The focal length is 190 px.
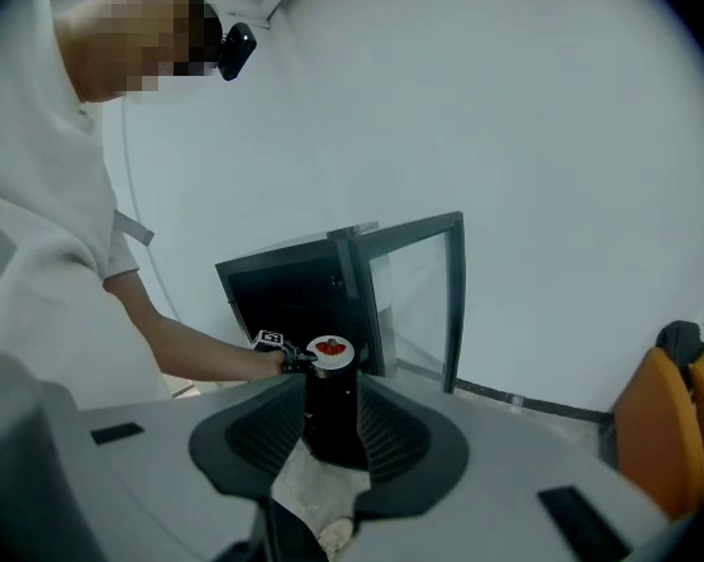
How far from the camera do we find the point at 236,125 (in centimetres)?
73.5

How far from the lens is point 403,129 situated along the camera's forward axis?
0.620 m

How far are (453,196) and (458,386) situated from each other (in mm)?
955

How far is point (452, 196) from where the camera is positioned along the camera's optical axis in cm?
63.6

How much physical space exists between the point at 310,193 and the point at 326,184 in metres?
0.090

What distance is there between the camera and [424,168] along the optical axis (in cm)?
64.9

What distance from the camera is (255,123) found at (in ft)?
2.467

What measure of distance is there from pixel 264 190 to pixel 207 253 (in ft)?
1.379

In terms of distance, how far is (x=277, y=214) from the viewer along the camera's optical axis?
0.911 metres

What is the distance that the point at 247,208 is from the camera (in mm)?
846

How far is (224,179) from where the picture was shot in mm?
772

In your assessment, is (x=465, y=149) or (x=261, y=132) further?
(x=261, y=132)

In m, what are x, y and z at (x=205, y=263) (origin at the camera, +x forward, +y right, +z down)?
(0.759, -0.689, -0.086)

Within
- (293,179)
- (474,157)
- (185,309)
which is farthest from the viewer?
(293,179)

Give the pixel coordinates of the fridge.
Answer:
[289, 296]

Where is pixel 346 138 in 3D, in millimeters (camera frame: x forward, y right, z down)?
(765, -16, -652)

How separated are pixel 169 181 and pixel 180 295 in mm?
536

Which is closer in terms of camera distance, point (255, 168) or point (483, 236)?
point (483, 236)
